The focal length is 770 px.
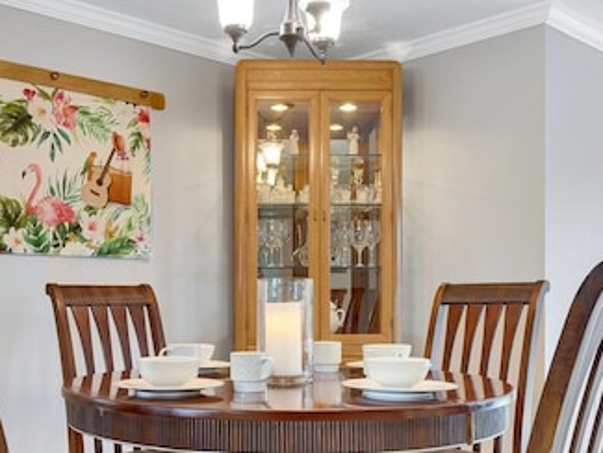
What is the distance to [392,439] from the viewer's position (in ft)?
4.62

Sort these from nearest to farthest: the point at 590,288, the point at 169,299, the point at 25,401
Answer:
the point at 590,288 < the point at 25,401 < the point at 169,299

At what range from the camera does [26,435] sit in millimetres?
2984

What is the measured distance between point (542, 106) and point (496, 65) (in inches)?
12.6

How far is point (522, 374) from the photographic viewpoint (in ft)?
7.85

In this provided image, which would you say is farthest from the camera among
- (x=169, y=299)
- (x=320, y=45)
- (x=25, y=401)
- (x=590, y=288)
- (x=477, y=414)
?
(x=169, y=299)

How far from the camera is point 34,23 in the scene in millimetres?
3183

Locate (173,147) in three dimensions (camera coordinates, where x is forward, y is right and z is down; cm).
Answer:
(364, -61, -37)

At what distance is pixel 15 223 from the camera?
9.85 ft

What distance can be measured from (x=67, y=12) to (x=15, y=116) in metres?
0.54

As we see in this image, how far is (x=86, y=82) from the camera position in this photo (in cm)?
330

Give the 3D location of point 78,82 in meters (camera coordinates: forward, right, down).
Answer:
(3.27, -0.95, -0.61)

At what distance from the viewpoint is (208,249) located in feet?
12.3

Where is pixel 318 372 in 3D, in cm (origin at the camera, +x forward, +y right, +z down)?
(209, 4, 40)

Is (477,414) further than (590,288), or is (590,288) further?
(477,414)

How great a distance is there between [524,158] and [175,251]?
1.63 metres

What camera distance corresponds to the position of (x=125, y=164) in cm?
340

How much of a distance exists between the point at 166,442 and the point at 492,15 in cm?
280

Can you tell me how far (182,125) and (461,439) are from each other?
2.54m

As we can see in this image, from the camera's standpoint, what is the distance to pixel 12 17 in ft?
10.2

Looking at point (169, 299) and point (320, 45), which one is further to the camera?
point (169, 299)

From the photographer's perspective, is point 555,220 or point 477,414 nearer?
point 477,414

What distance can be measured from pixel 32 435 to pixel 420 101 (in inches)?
95.0
